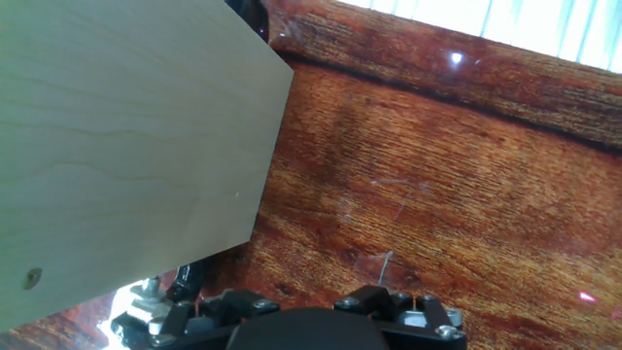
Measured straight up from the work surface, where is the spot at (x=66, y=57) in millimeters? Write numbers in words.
Two hundred sixty millimetres
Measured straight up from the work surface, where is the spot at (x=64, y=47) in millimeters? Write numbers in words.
Two hundred sixty-two millimetres
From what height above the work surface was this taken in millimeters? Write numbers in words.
Three hundred ninety-seven millimetres
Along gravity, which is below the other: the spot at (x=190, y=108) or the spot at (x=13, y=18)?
The spot at (x=190, y=108)
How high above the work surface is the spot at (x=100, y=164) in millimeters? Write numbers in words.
Two hundred twenty-nine millimetres
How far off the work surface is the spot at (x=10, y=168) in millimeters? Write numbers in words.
Two hundred seventy-two millimetres
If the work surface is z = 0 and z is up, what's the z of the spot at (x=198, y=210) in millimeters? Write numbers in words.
One hundred twenty-six millimetres
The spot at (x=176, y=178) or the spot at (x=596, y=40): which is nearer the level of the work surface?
The spot at (x=596, y=40)
